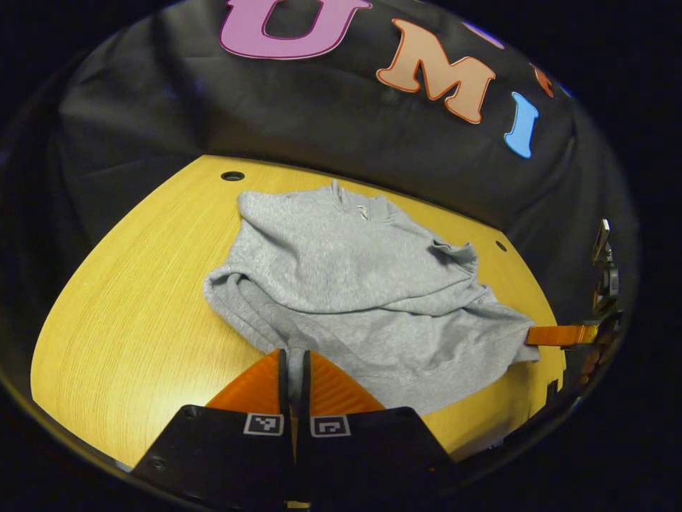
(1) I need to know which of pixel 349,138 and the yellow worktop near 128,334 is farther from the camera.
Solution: Pixel 349,138.
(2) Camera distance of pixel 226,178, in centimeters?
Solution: I'd say 42.1 centimeters.
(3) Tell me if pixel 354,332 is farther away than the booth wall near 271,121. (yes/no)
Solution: No.
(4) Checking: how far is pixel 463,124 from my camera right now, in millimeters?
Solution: 405 millimeters from the camera.
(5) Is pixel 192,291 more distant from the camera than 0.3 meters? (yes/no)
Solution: No.
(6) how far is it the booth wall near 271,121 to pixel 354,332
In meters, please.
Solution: About 0.486 meters.
